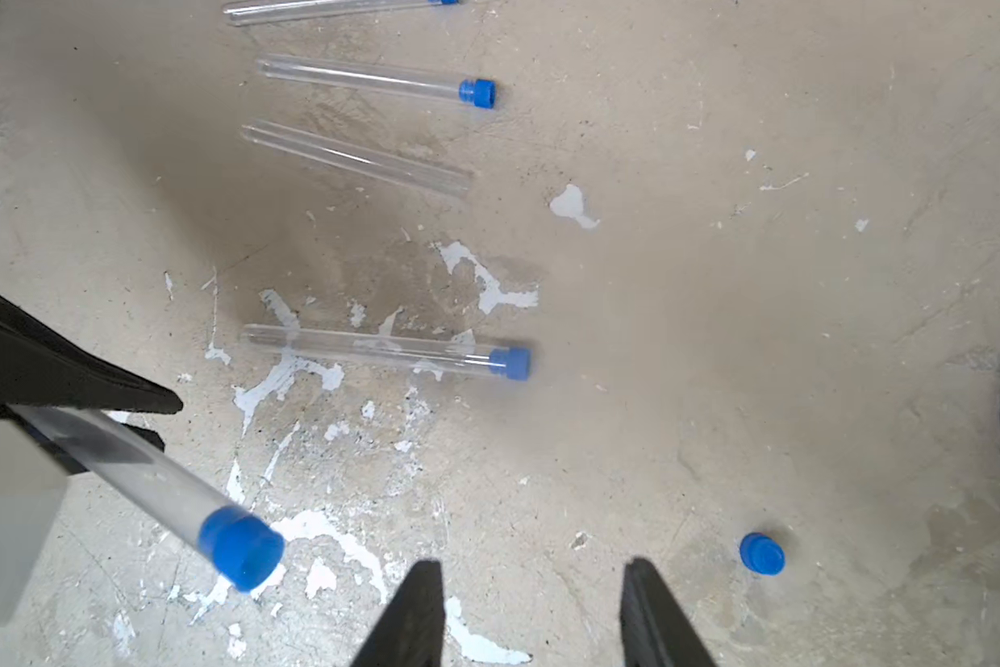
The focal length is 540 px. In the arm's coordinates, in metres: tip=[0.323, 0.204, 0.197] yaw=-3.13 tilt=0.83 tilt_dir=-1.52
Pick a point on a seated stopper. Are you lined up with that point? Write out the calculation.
Seated stopper: at (239, 549)
Where the gripper would land, going straight down: (545, 539)
Error right in the image ≈ -0.083 m
Error up in the image ≈ 0.002 m
Image right, in the arm's axes = (cos(yaw), sin(yaw)) = (cos(-3.13), sin(-3.13)) = (-1.000, -0.012)
Image up, in the arm's axes = (-sin(yaw), cos(yaw)) = (0.012, -1.000)
Move = error right · image right + error up · image up = -0.083 · (-1.000, -0.012) + 0.002 · (0.012, -1.000) = (0.083, -0.001) m
New position = tip + move = (0.323, 0.204) + (0.083, -0.001) = (0.406, 0.203) m
Distance to move = √(0.083² + (-0.001)²) = 0.083 m
Lined up (within 0.02 m)? 0.083 ≥ 0.02, so no
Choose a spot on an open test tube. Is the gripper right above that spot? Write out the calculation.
Open test tube: at (356, 158)
Where the gripper would land, going straight down: (545, 539)
Error right in the image ≈ -0.117 m
Error up in the image ≈ 0.200 m
Image right, in the arm's axes = (cos(yaw), sin(yaw)) = (cos(-3.13), sin(-3.13)) = (-1.000, -0.012)
Image up, in the arm's axes = (-sin(yaw), cos(yaw)) = (0.012, -1.000)
Move = error right · image right + error up · image up = -0.117 · (-1.000, -0.012) + 0.200 · (0.012, -1.000) = (0.119, -0.199) m
New position = tip + move = (0.323, 0.204) + (0.119, -0.199) = (0.442, 0.005) m
Distance to move = √(0.119² + (-0.199)²) = 0.232 m
Lined up (within 0.02 m)? 0.232 ≥ 0.02, so no
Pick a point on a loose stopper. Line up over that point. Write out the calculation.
Loose stopper: at (763, 553)
Where the gripper would land, going straight down: (545, 539)
Error right in the image ≈ 0.099 m
Error up in the image ≈ -0.004 m
Image right, in the arm's axes = (cos(yaw), sin(yaw)) = (cos(-3.13), sin(-3.13)) = (-1.000, -0.012)
Image up, in the arm's axes = (-sin(yaw), cos(yaw)) = (0.012, -1.000)
Move = error right · image right + error up · image up = 0.099 · (-1.000, -0.012) + (-0.004) · (0.012, -1.000) = (-0.099, 0.003) m
New position = tip + move = (0.323, 0.204) + (-0.099, 0.003) = (0.224, 0.207) m
Distance to move = √((-0.099)² + 0.003²) = 0.099 m
Lined up before moving (within 0.02 m)? 0.099 ≥ 0.02, so no
